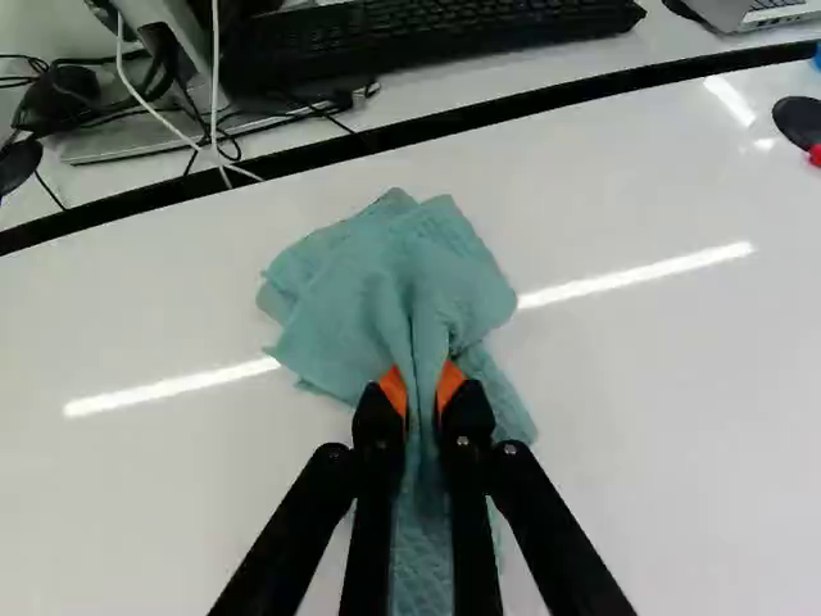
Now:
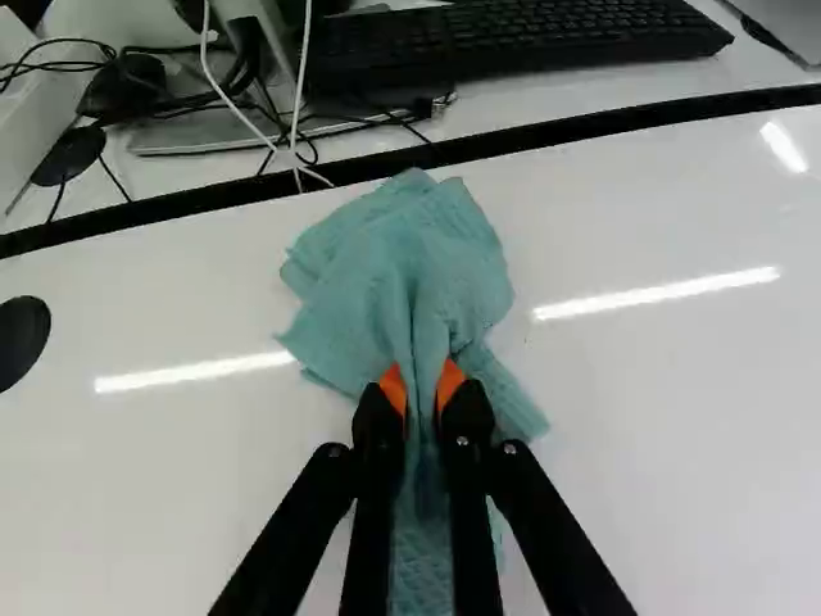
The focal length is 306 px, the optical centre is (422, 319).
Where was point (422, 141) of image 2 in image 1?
[346, 131]
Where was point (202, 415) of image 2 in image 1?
[131, 409]
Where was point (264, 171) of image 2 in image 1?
[191, 170]
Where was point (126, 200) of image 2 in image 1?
[61, 209]
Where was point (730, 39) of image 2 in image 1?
[643, 13]
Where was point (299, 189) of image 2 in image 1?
[228, 185]
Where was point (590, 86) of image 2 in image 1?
[509, 69]
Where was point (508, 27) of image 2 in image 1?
[425, 16]
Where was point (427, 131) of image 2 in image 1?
[350, 121]
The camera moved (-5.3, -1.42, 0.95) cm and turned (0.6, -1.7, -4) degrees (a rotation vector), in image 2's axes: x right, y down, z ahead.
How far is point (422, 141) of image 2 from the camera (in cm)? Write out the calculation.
Same point in image 1: (346, 131)
Lens distortion: small
Without the rotation = (346, 131) rotated by (-0.6, 1.7, 4) degrees = (369, 132)
Disparity in x = 369 − 422 = -53 px
Pixels from centre = 369 − 422 = -53 px
Depth = (focal length × move right − pixels from centre × move ahead) / disparity = (306 × (-5.3) − (-53) × 0.95) / (-53) = (-1621.8 − (-50.35)) / (-53) = -1571.45 / (-53) = 29.7 cm
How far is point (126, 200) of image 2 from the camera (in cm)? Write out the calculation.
Same point in image 1: (61, 209)
Lens distortion: too large to triangulate
Depth ≈ 28.8 cm
